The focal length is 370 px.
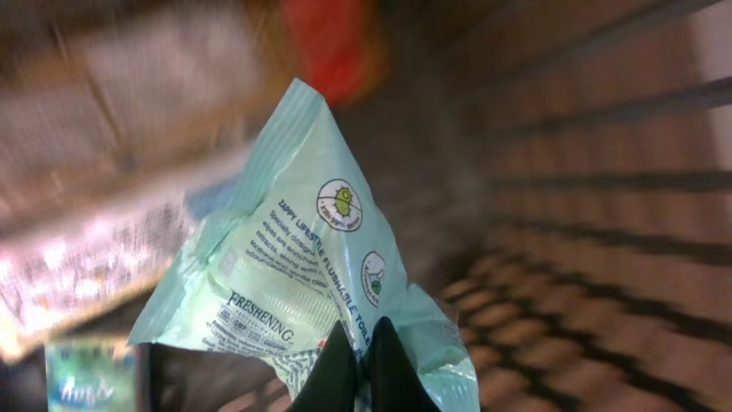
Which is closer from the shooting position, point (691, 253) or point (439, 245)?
point (691, 253)

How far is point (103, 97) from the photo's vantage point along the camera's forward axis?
20.1cm

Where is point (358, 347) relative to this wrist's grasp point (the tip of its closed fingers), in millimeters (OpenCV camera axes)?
(-1, -2, -13)

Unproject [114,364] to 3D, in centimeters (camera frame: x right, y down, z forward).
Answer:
(-16.2, 10.1, 23.6)

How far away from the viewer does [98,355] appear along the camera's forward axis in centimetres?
23.5

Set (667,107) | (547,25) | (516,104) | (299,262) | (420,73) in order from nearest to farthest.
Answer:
1. (299,262)
2. (667,107)
3. (547,25)
4. (516,104)
5. (420,73)

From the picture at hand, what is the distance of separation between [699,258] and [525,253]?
10.7cm

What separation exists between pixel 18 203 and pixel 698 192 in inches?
13.12

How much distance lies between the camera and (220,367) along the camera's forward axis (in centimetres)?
27.8

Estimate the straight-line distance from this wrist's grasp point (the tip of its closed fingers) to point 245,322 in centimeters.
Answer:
3.1

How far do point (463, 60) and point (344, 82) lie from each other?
0.082 meters

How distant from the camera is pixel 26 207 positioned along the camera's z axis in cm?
20.2

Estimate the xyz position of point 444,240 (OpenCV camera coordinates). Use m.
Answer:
(0.064, 0.028, 0.311)

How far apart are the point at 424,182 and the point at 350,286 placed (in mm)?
224

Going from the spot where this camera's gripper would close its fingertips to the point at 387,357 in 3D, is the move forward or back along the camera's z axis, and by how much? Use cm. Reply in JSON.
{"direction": "back", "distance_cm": 2.1}

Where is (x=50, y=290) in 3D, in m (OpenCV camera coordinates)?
(-0.196, 0.051, 0.227)

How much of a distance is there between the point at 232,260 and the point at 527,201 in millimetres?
216

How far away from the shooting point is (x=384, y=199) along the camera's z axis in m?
0.297

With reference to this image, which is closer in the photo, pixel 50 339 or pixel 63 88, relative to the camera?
pixel 63 88

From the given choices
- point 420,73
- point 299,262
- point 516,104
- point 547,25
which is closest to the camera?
point 299,262

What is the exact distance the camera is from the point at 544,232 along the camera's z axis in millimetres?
247

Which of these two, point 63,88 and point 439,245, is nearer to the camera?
point 63,88

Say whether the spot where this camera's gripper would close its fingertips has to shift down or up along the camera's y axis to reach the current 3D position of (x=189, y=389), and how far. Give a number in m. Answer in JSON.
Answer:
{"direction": "down", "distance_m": 0.102}

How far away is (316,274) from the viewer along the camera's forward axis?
3.68 inches

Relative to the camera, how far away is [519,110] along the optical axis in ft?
0.737

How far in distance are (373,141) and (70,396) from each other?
0.862 feet

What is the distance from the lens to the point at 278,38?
223 millimetres
